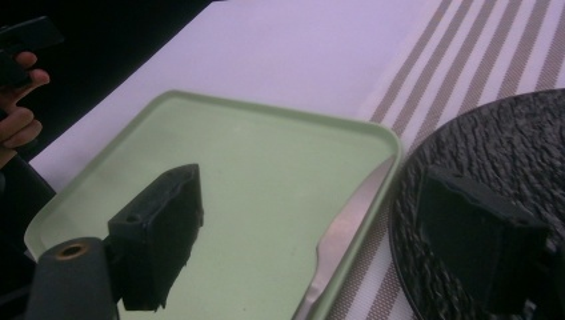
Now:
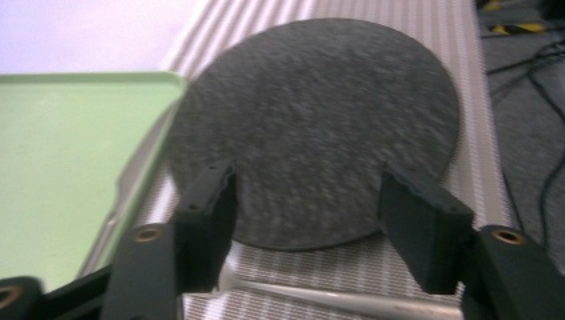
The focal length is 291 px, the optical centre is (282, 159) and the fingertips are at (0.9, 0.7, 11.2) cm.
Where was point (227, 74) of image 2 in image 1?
[462, 144]
